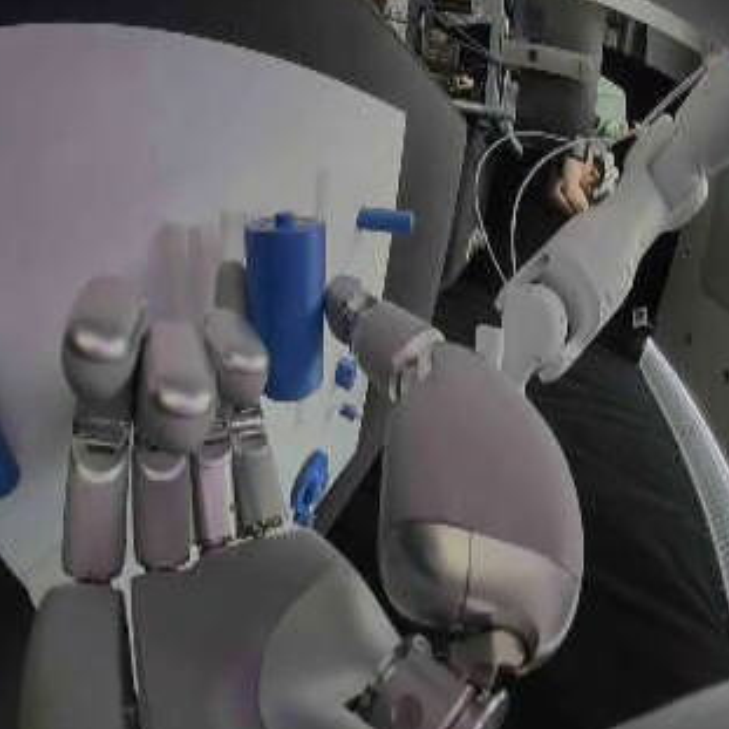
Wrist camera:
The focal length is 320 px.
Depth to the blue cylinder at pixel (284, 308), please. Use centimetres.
12.5
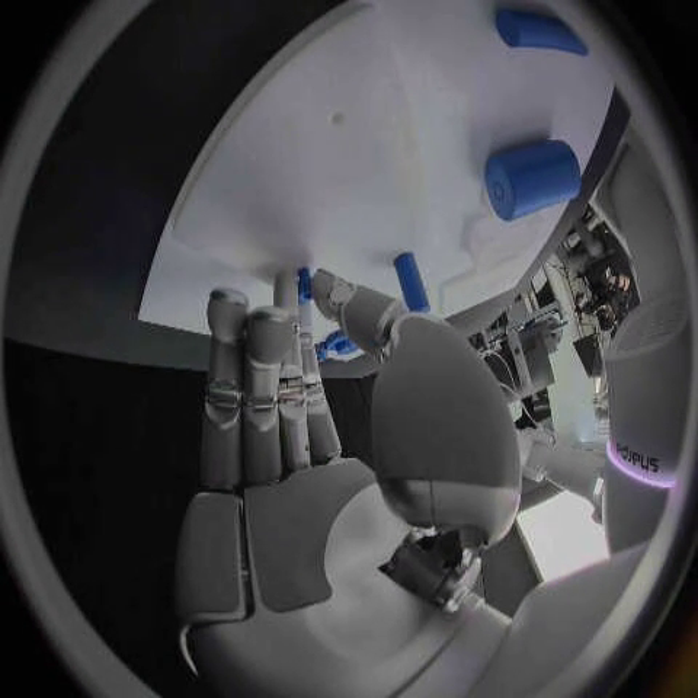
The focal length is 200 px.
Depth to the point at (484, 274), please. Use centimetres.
20.5
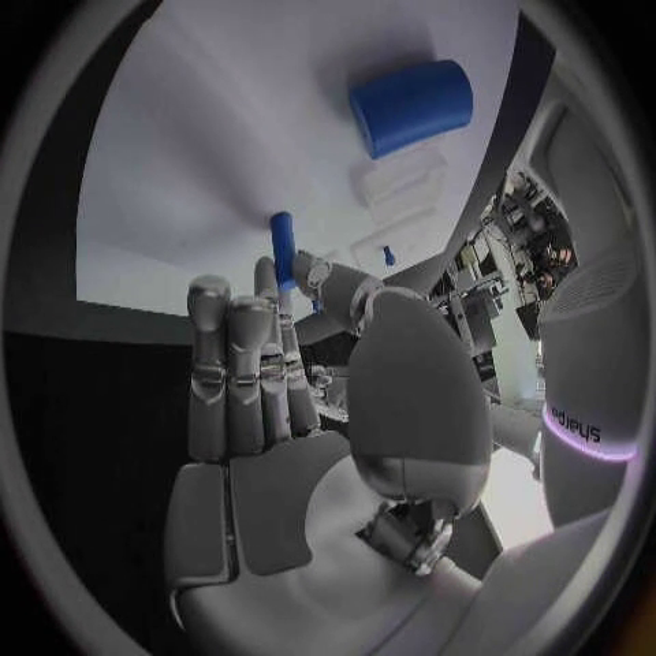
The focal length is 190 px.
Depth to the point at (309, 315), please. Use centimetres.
41.7
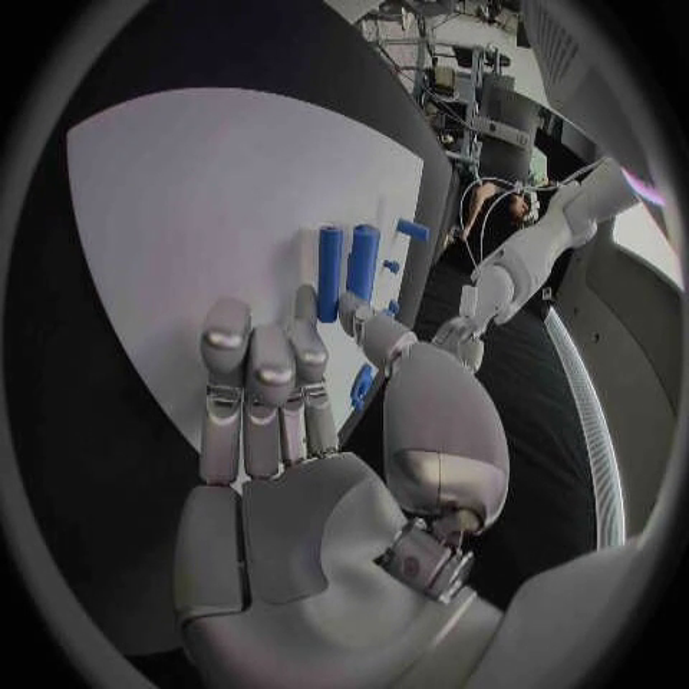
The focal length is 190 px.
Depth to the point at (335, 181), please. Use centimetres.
12.6
